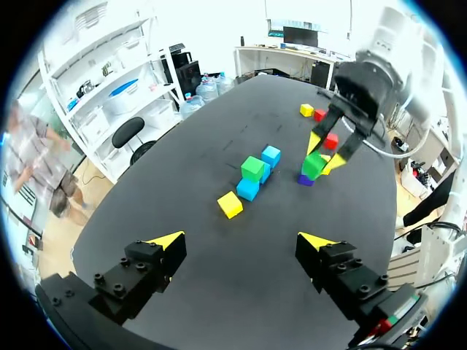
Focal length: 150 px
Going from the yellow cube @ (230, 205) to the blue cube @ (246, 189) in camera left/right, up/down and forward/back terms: 2.7 cm to the right, 2.6 cm up and 1.4 cm forward.
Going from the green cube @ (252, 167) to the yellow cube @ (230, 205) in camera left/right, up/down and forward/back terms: 3.5 cm to the left, 6.3 cm down and 0.4 cm back.
